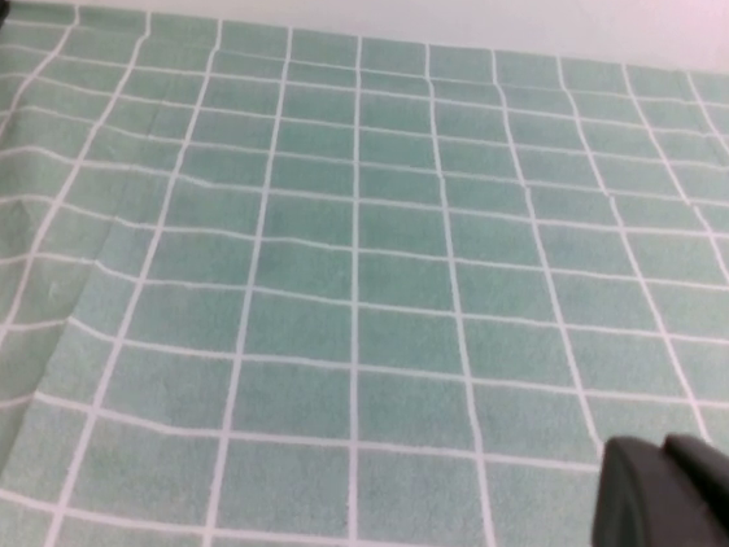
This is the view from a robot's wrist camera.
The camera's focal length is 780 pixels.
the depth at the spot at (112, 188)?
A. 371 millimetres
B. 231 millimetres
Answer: A.
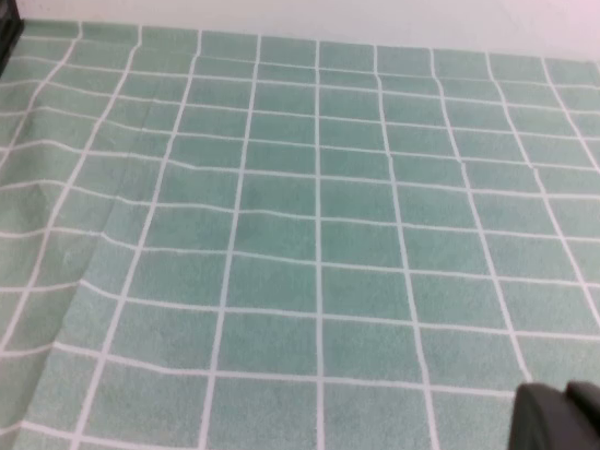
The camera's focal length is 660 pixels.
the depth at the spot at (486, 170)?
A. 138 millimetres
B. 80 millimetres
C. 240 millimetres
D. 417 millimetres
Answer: D.
